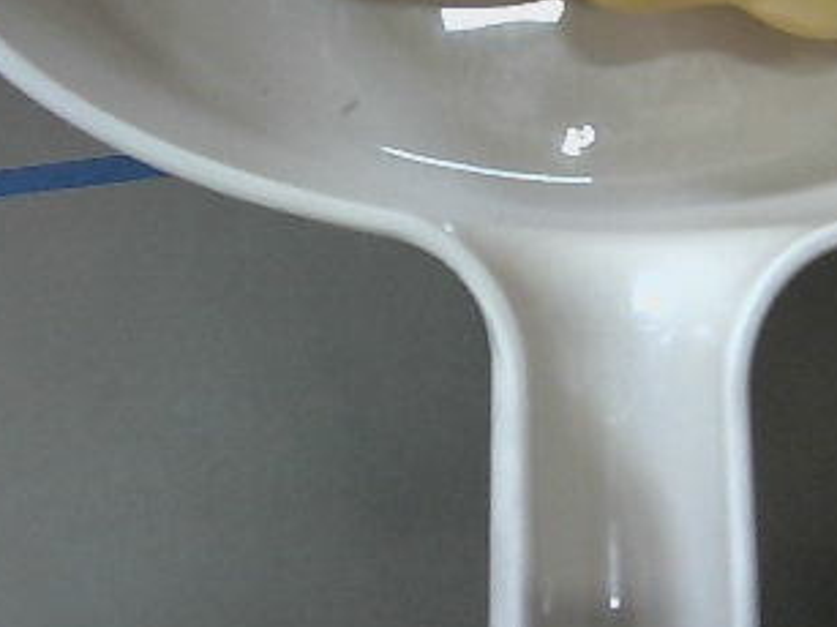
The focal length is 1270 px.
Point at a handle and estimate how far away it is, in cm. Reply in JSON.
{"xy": [622, 333], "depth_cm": 14.3}
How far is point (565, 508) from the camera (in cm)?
13.6
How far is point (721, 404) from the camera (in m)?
0.14
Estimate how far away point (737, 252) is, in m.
0.15
